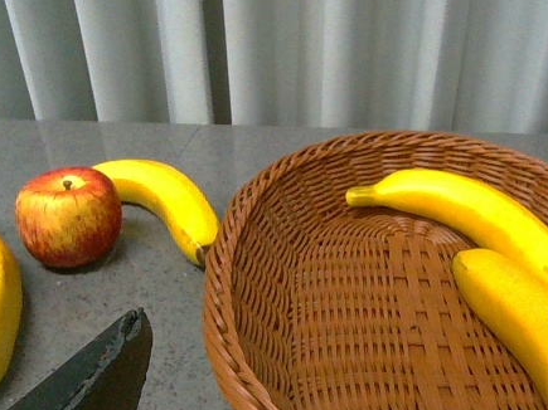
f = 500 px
Q: To center the gripper on the brown wicker basket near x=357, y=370, go left or right?
A: right
Q: To center the gripper on the apple, go left or right?
A: left
Q: For the gripper to line up with the brown wicker basket, what vertical move in the end effector's frame is needed?
A: down: 149 mm
Q: How far past the fingertips, in the pointing direction, is the apple?
A: ~222 mm
Q: How far does the arm still need to advance before the fingertips are even with the brown wicker basket?
A: ~120 mm
